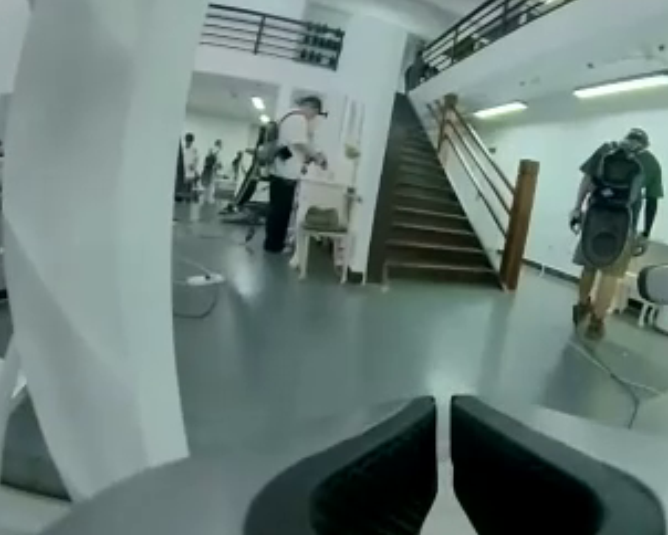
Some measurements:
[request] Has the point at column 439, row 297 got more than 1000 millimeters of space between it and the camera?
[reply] Yes
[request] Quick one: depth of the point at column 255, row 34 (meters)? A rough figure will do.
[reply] The point at column 255, row 34 sits about 5.32 meters away.
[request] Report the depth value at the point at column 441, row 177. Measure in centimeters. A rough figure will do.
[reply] Around 420 centimeters.
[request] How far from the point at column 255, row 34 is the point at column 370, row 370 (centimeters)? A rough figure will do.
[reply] About 616 centimeters.
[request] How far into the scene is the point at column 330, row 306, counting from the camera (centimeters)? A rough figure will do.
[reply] That's 217 centimeters.
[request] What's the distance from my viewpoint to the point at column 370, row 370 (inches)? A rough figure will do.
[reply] Close to 58 inches.
